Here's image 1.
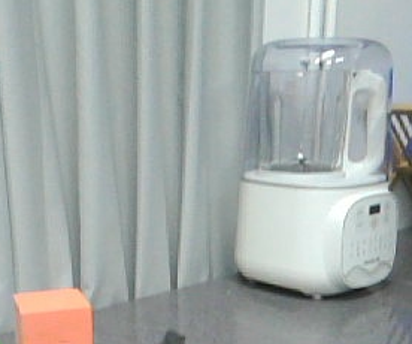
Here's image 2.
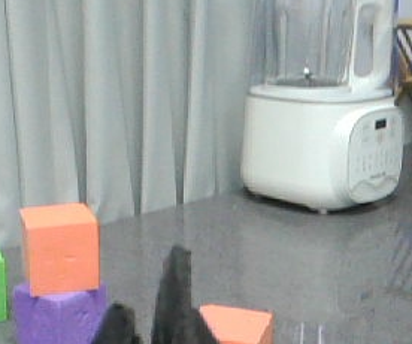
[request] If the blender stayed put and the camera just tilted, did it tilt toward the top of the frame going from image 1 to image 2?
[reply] no
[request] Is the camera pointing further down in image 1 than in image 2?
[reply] no
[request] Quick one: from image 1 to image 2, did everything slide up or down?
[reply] up
